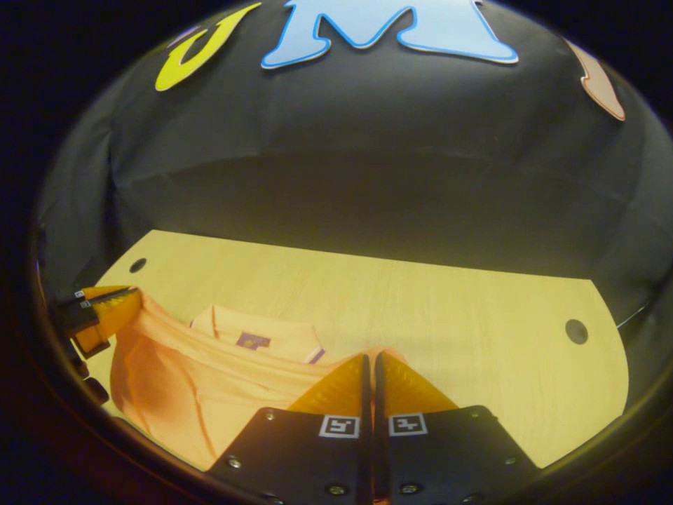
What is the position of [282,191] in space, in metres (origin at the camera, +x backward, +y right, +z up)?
(-0.310, -0.080, 0.101)

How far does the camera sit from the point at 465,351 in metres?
0.190

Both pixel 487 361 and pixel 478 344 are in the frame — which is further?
pixel 478 344

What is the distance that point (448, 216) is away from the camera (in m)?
0.265

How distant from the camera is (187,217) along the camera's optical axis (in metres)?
0.405

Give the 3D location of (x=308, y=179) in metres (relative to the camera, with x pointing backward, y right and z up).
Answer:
(-0.288, -0.040, 0.112)

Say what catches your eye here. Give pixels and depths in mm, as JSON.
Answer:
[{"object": "collar", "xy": [257, 335], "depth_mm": 227}]

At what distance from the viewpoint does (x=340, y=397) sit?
8.5cm

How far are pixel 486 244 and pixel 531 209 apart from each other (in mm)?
92

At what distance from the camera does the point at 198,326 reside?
0.236 m

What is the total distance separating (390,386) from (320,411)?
0.040m

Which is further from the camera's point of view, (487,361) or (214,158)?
(214,158)

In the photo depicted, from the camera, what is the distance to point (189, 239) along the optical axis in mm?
426

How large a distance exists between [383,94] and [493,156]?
157mm

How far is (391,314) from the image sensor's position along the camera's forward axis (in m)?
0.247

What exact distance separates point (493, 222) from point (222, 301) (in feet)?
1.297

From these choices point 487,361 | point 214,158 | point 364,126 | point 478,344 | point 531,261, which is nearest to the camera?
point 487,361

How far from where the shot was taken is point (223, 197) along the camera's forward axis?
1.141 ft
